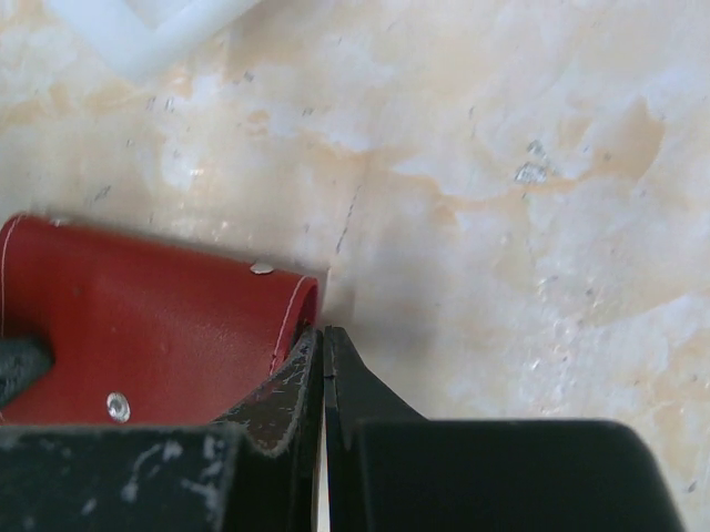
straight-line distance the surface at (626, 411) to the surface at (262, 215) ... 4.8 inches.
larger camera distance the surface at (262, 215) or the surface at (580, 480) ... The surface at (262, 215).
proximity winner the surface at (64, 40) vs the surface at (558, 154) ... The surface at (558, 154).
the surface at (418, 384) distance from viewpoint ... 5.9 inches.
